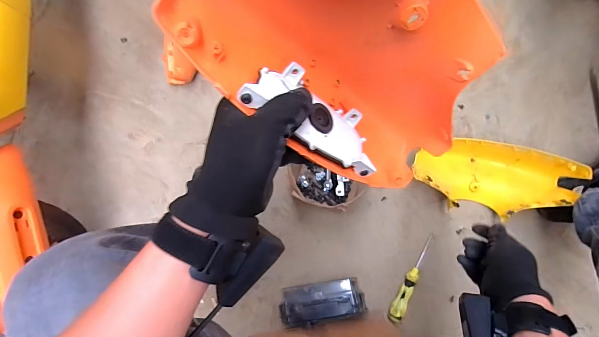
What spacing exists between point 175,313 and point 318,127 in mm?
184

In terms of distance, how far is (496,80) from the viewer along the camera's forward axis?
0.731 metres

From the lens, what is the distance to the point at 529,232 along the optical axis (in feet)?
2.243

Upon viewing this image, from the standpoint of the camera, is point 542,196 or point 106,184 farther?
point 106,184

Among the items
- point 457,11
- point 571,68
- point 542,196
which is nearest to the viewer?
point 457,11

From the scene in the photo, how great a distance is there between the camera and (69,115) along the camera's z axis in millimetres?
801

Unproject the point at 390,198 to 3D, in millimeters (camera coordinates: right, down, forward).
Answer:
(214, 70, 712)

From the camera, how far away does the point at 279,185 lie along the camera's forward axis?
2.461 feet

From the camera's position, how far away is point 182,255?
0.699ft

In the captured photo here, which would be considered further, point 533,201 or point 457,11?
point 533,201

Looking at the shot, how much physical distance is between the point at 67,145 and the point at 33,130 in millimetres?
103

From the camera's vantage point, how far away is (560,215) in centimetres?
62.6

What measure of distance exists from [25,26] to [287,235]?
683 mm

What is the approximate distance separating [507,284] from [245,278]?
330 mm

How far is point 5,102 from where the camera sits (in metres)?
0.544

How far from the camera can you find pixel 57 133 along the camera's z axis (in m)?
0.812

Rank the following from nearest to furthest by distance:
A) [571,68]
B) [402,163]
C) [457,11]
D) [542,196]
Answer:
[457,11]
[402,163]
[542,196]
[571,68]

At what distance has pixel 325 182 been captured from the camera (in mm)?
721

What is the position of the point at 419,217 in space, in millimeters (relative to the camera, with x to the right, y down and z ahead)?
(276, 112, 699)

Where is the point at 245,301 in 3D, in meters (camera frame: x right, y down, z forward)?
(-0.133, 0.330, 0.755)

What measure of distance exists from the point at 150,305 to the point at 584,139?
2.967 feet

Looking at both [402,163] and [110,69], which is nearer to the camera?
[402,163]

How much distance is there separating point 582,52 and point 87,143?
1242 mm
